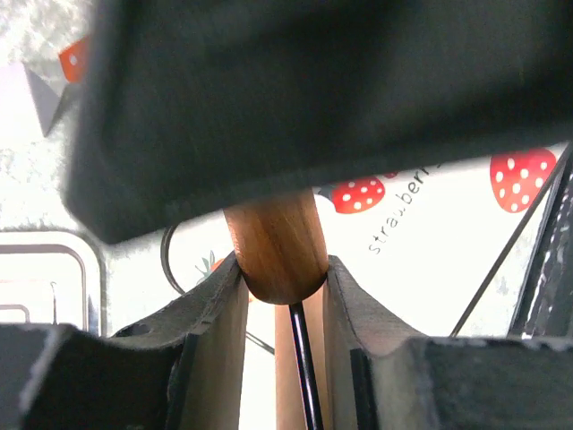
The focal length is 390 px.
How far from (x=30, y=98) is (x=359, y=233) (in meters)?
0.316

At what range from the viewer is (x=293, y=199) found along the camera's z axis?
0.357 ft

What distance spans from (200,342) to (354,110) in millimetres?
47

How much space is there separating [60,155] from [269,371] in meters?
0.269

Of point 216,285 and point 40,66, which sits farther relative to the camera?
point 40,66

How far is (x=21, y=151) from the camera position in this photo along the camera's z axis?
1.145 ft

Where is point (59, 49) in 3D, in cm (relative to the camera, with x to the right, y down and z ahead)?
(-20.1, -14.7, 35.2)

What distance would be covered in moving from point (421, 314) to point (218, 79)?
35.1 centimetres

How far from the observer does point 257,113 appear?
5.0cm

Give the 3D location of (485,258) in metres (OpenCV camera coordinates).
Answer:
(0.189, 0.041, 0.356)

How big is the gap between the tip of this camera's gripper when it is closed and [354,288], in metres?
0.047

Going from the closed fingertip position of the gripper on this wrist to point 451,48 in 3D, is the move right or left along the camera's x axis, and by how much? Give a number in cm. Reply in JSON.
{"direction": "right", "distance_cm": 1.8}

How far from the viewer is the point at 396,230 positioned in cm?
35.4

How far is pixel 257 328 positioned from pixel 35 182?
0.770ft

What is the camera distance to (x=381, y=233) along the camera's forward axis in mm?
354

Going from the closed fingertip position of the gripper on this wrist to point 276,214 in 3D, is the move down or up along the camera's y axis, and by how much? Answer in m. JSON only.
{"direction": "up", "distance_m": 0.019}

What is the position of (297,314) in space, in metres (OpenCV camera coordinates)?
(0.004, 0.032, 0.122)

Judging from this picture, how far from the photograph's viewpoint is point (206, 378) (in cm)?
6.8

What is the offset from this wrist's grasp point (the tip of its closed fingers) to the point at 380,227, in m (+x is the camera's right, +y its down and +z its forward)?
(0.086, -0.007, 0.204)

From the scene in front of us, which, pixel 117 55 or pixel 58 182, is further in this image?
pixel 58 182

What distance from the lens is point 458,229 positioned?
1.167 ft

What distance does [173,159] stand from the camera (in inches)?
2.09

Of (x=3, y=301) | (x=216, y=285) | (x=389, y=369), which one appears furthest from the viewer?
(x=3, y=301)

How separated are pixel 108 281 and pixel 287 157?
34.2cm

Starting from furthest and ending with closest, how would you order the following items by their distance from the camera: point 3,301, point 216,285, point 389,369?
1. point 3,301
2. point 216,285
3. point 389,369

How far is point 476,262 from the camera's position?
0.355 metres

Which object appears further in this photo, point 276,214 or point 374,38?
point 276,214
